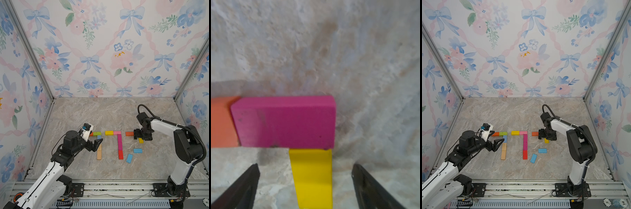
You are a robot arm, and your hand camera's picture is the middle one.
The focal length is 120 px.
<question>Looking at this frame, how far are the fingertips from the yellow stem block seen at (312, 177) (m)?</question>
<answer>0.005 metres</answer>
